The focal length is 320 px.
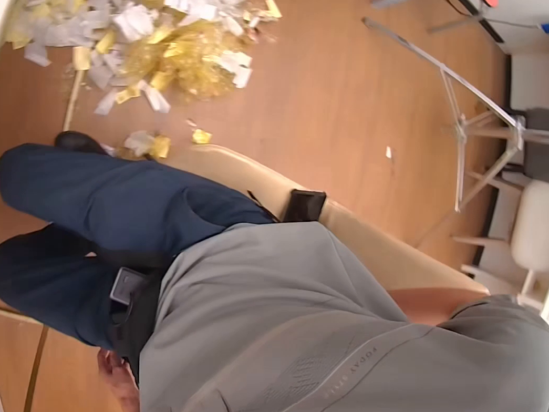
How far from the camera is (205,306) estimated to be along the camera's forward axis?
37.0 centimetres

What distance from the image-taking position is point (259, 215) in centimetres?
52.1

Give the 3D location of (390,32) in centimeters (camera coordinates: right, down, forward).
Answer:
(55.3, -76.4, 125.2)

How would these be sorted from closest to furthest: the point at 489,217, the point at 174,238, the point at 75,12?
the point at 174,238 → the point at 75,12 → the point at 489,217

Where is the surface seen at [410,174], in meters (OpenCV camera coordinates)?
(0.682, -0.137, 1.506)

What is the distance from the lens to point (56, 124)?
0.80 m

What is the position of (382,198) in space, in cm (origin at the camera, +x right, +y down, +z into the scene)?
(50.9, -2.4, 146.6)

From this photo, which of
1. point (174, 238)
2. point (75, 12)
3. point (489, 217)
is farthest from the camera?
point (489, 217)

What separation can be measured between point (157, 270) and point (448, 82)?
134.7 centimetres

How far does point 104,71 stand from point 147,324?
0.78m

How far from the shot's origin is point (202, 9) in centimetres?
72.8

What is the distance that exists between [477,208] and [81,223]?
6.928 ft

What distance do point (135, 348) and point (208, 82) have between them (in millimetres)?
758

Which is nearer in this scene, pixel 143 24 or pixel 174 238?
pixel 174 238

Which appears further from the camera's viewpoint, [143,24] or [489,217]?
[489,217]

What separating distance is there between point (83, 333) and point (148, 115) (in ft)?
2.28

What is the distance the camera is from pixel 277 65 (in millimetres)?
1085

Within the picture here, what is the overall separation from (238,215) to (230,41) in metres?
0.68

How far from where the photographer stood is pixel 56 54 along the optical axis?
73.5 cm

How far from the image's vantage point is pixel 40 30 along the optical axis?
2.224 ft

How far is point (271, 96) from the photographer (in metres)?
1.11

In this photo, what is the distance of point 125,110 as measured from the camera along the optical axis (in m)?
0.90
